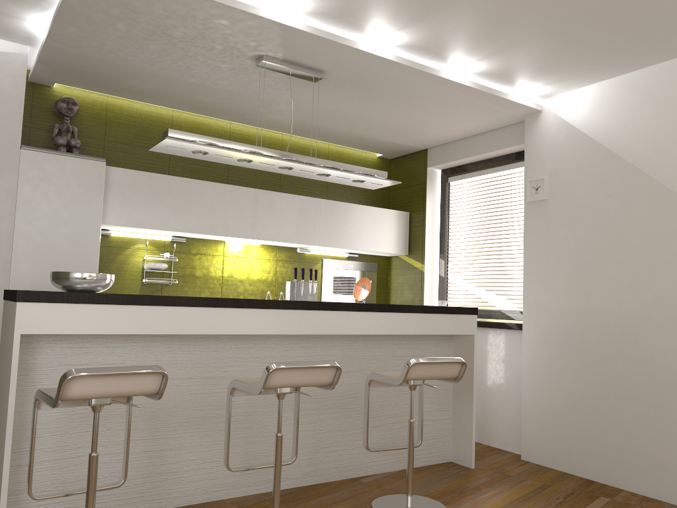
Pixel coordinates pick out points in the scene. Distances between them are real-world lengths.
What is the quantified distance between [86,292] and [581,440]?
3328 millimetres

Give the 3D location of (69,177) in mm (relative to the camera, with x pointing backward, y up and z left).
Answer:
(-4005, 522, 1840)

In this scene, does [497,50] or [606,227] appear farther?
[606,227]

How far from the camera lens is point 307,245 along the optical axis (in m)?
5.27

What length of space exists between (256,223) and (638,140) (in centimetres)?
291

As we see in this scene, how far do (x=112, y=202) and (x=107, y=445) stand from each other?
1.94 metres

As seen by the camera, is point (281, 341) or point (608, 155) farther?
point (608, 155)

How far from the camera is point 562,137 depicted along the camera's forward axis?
4.36 m

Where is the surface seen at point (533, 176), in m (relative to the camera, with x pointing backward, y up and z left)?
(-4.55, 0.60, -1.52)

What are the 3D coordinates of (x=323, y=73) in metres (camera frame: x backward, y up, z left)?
(-3.93, 1.21, 0.10)

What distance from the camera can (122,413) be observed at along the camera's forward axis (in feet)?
9.95

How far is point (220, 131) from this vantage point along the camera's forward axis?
5.14m

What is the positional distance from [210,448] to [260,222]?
2.15 meters

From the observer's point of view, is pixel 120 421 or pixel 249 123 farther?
pixel 249 123

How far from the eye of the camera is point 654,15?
10.5 feet

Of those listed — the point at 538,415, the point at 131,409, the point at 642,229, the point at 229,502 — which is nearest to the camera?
the point at 131,409

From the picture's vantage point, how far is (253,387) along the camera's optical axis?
2668 mm

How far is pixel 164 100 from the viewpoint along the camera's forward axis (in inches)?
182

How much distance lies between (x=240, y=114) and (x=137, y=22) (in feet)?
5.35

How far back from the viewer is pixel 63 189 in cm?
398

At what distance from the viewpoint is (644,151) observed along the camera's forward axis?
384 centimetres

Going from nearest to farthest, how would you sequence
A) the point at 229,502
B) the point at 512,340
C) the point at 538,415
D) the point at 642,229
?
the point at 229,502 → the point at 642,229 → the point at 538,415 → the point at 512,340

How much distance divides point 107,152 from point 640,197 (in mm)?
3887
